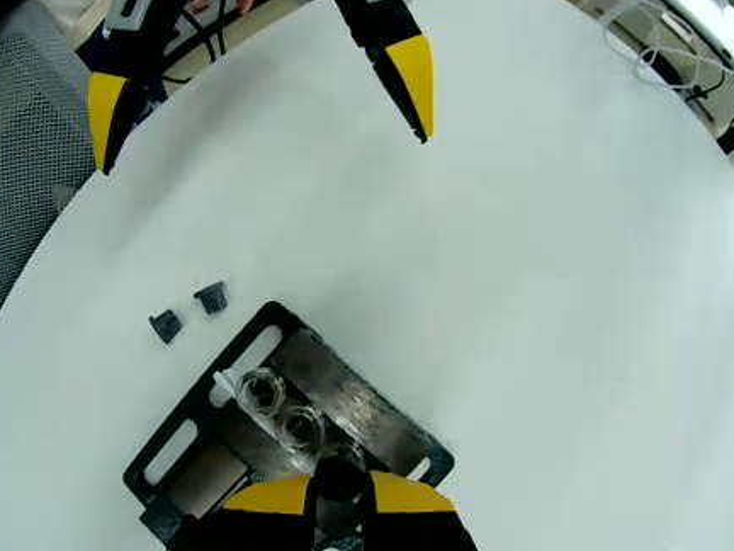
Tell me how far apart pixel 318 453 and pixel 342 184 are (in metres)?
0.153

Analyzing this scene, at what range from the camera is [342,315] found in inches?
7.74

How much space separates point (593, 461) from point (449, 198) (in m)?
0.200

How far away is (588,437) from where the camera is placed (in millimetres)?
186

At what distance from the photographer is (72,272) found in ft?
0.626

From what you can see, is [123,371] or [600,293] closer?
[123,371]

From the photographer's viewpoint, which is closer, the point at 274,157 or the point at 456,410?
the point at 456,410

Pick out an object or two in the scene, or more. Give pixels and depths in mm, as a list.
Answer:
- dark rubber stopper [337,477]: 115 mm

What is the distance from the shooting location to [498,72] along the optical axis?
25.7 cm

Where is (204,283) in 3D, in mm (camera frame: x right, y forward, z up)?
(-94, 196, -3)

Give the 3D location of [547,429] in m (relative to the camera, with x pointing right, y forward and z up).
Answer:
(0.113, 0.187, -0.090)

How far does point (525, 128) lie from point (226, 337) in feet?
0.837

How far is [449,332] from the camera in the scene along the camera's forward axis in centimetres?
19.8

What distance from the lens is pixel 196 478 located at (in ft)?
0.466

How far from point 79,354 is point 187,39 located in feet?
4.762

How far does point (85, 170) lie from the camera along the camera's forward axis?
0.227 m

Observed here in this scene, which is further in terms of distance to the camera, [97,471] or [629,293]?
[629,293]

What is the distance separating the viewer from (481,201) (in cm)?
22.1
